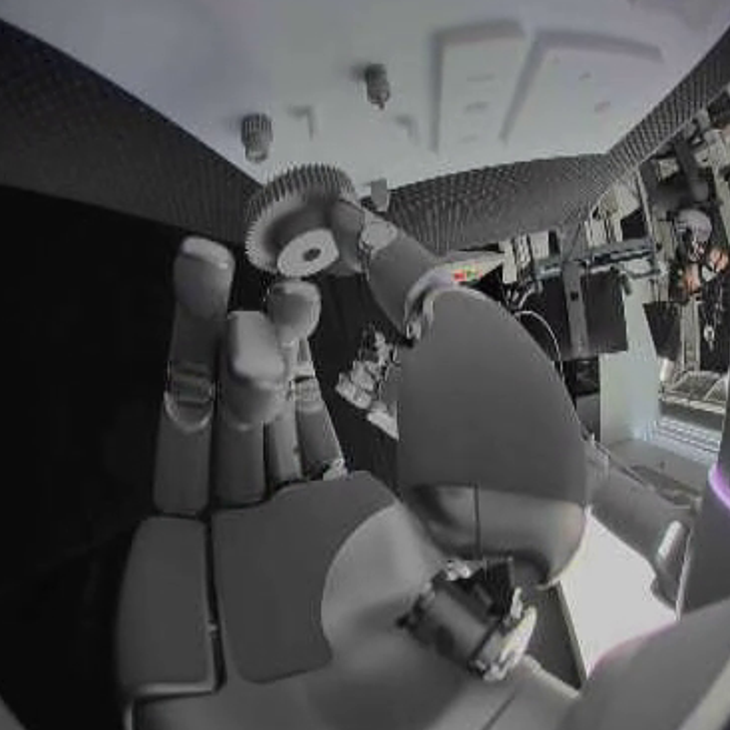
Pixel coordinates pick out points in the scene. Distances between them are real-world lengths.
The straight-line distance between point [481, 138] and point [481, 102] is 5.1 centimeters.
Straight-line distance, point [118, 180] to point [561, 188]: 53.9 centimeters.
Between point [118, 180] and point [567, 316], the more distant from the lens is point [567, 316].
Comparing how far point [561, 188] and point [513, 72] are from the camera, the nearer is point [513, 72].
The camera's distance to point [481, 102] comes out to 14.1 centimeters.
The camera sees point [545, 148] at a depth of 20.2 centimeters.
